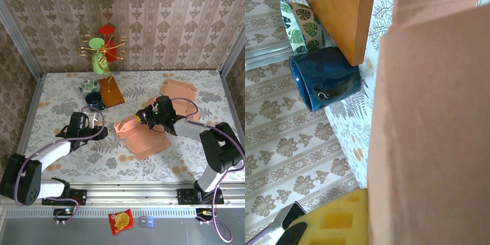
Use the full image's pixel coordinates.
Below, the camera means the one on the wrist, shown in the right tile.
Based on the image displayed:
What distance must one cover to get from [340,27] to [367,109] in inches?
5.35

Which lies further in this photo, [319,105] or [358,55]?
[319,105]

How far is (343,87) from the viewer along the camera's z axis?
275 millimetres

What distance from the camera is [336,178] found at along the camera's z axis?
710 mm

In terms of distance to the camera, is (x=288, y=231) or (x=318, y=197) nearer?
(x=288, y=231)

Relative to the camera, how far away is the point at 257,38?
615mm

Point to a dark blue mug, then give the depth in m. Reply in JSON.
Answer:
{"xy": [325, 79], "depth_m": 0.274}

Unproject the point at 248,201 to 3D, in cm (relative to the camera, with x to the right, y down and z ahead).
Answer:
(-37.2, 24.6, 61.5)

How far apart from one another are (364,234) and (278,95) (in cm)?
72.4

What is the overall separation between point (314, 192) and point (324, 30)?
53.3 centimetres

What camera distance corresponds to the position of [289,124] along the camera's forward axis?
0.693 m

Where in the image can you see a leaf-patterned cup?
[300,28]

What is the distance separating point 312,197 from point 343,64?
1.757ft

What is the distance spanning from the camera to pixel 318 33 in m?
0.327

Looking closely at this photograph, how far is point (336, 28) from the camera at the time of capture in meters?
0.273

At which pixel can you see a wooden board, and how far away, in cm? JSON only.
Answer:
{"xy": [343, 25], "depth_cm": 25.2}

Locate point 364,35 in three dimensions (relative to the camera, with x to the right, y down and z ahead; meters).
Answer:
(-0.004, -0.106, 0.242)

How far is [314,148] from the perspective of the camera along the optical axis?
2.313 feet

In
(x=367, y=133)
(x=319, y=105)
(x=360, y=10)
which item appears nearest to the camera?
(x=360, y=10)

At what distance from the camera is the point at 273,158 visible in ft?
2.160
